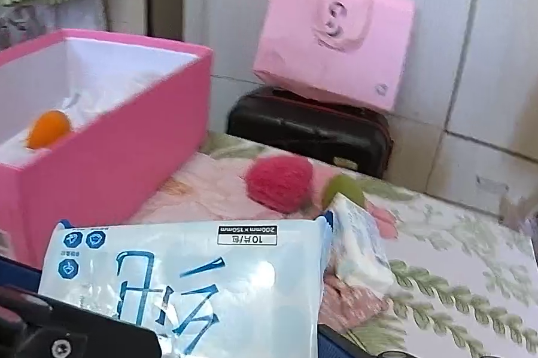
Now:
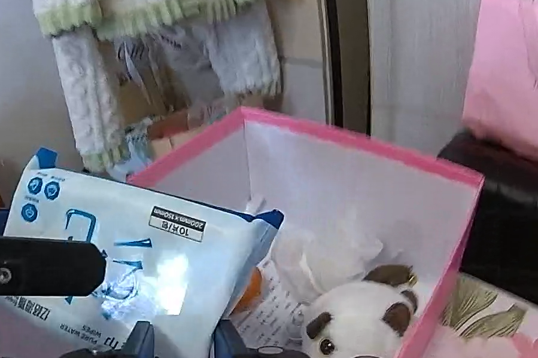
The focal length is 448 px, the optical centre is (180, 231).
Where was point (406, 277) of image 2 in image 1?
hidden
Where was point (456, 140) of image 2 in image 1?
[251, 92]
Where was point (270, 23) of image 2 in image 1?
[103, 7]
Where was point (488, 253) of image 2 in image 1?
hidden
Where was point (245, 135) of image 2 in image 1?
[65, 48]
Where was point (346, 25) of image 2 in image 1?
[169, 11]
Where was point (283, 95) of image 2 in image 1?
hidden
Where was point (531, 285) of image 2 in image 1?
hidden
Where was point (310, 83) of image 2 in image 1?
hidden
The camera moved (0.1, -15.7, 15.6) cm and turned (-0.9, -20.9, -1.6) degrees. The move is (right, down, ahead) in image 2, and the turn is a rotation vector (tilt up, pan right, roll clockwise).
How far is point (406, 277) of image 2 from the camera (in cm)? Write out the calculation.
Same point in image 1: hidden, so can't triangulate
Depth ≈ 31.3 cm
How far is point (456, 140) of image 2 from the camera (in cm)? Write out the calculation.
Same point in image 1: (251, 92)
Lens distortion: too large to triangulate
Depth ≈ 71.1 cm
